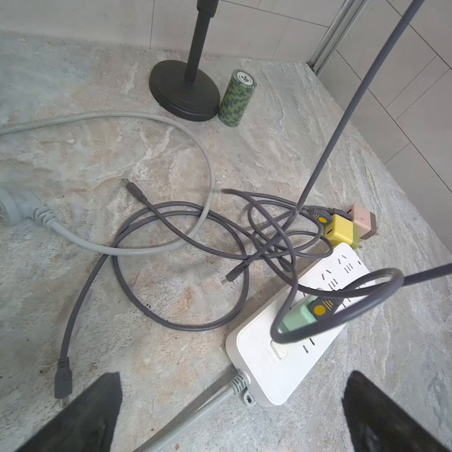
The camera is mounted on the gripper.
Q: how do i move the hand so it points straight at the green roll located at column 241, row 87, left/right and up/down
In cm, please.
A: right: 1.3 centimeters; up: 10.5 centimeters
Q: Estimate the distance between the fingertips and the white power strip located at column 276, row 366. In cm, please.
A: 16.0 centimeters
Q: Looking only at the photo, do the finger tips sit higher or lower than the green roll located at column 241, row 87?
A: lower
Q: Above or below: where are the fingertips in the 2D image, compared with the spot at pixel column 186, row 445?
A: above
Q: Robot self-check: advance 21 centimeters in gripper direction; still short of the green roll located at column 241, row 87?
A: yes
